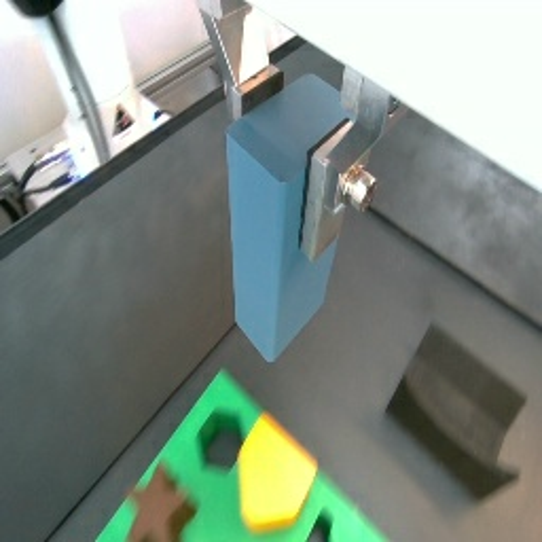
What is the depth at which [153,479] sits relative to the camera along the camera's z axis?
290 millimetres

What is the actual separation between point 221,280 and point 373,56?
0.40m

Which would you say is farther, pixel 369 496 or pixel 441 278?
pixel 441 278

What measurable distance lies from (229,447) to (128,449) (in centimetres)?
12.4

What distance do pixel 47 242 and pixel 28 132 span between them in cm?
58.7

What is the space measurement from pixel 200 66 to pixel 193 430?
0.80 m

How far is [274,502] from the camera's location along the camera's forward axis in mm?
280

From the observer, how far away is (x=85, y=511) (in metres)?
0.37

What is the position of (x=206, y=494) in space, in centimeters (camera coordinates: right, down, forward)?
(-5.8, 16.6, 32.9)

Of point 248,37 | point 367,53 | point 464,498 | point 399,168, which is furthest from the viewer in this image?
point 399,168

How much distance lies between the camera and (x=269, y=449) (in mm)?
300

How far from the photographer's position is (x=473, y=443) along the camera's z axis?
0.39 m

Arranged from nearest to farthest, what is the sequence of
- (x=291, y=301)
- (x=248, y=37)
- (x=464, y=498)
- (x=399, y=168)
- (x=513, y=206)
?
(x=248, y=37) → (x=291, y=301) → (x=464, y=498) → (x=513, y=206) → (x=399, y=168)

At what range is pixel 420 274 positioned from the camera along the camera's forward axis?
0.52 m

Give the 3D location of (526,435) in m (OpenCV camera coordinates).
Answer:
(0.318, 0.148, 0.400)

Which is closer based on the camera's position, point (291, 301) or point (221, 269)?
point (291, 301)

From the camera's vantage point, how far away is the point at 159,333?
418mm

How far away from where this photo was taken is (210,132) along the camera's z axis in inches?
17.94

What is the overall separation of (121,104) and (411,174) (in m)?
0.48

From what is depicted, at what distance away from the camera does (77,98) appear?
477 millimetres

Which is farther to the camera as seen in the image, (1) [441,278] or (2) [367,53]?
(1) [441,278]

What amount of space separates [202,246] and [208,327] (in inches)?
3.25

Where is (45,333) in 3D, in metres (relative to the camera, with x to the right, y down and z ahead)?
(-0.235, 0.048, 0.352)
